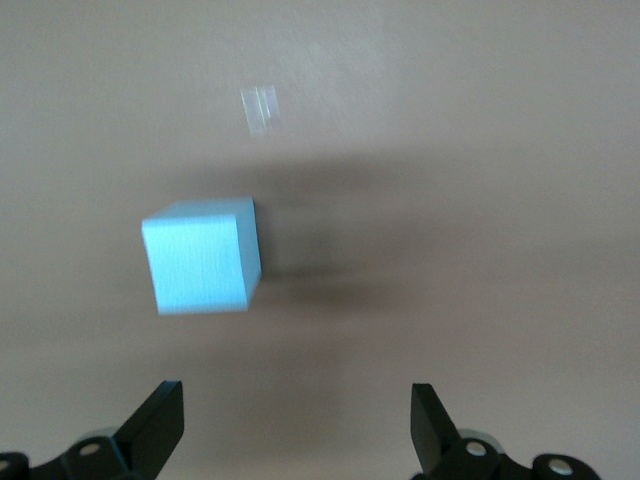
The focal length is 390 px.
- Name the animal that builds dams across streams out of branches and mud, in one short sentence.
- The beaver builds dams out of branches and mud.
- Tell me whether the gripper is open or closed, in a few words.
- It is open.
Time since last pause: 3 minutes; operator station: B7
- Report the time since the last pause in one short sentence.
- The time since the last pause is 3 minutes.
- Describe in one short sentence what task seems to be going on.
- The gripper seems to be lining up to pick up a light blue block.
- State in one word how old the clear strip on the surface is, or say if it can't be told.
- Unknown
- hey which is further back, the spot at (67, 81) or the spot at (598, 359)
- The spot at (598, 359)
